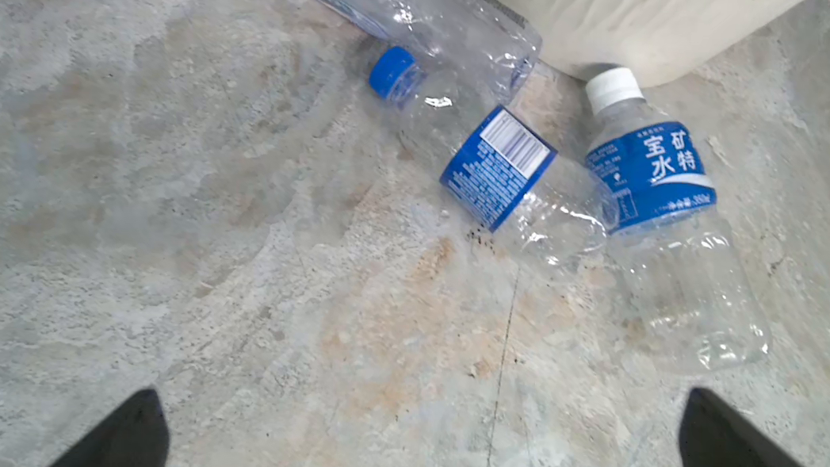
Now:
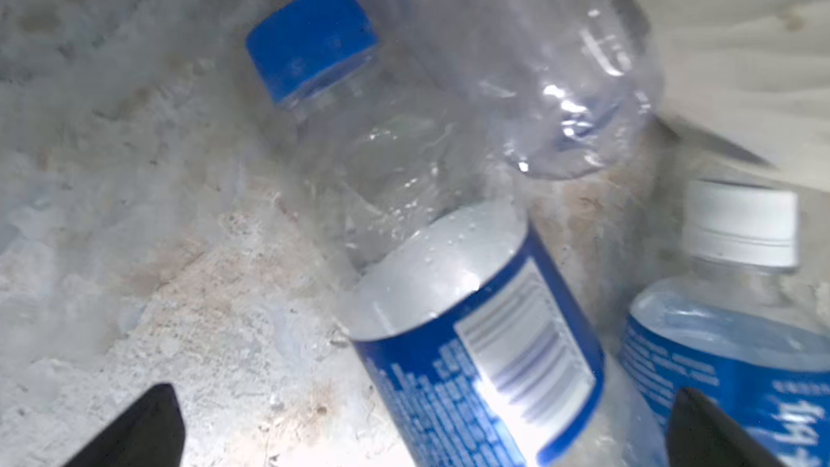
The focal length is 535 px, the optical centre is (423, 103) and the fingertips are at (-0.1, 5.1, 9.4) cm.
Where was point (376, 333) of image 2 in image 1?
[448, 163]
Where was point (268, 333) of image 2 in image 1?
[410, 216]
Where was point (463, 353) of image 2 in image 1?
[486, 144]
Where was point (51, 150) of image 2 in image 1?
[300, 155]
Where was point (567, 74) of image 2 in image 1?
[502, 50]
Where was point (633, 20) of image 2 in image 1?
[516, 18]
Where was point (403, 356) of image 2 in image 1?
[463, 159]
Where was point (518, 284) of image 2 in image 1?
[501, 118]
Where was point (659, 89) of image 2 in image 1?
[541, 42]
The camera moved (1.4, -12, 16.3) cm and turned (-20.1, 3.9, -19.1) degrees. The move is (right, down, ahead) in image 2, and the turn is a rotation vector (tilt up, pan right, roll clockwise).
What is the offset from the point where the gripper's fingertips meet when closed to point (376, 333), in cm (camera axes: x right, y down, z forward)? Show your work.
Match in image 1: (448, 163)
Lens distortion: small
With the camera's turn undone = (448, 163) rotated by (20.1, -3.9, 19.1) degrees = (422, -25)
Parallax in y = -25 − 333 = -358 px
Pixels from centre = -25 − 103 = -128 px
Depth = (focal length × move down − pixels from centre × move ahead) ÷ parallax = (535 × (-12) − (-128) × 16.3) ÷ (-358) = (-6420 − (-2086.4)) ÷ (-358) = -4333.6 ÷ (-358) = 12.1 cm
Right of the camera ≈ -1.1 cm
Down from the camera ≈ 4.9 cm
Offset = (right, down, depth) − fingertips = (-1.1, 4.9, 12.1) − (-0.1, 5.1, 9.4) = (-1.0, -0.2, 2.7) cm
Is that point where the fingertips would close? no
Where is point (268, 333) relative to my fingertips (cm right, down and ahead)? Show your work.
Match in image 1: (410, 216)
Lens distortion: small
With the camera's turn undone = (410, 216) rotated by (20.1, -3.9, 19.1) degrees = (369, 13)
Parallax in y = 13 − 333 = -320 px
Pixels from centre = 13 − 103 = -90 px
Depth = (focal length × move down − pixels from centre × move ahead) ÷ parallax = (535 × (-12) − (-90) × 16.3) ÷ (-320) = (-6420 − (-1467)) ÷ (-320) = -4953 ÷ (-320) = 15.5 cm
Right of the camera ≈ -4.5 cm
Down from the camera ≈ 6.2 cm
Offset = (right, down, depth) − fingertips = (-4.5, 6.2, 15.5) − (-0.1, 5.1, 9.4) = (-4.4, 1.1, 6.1) cm
Is that point where the fingertips would close? no
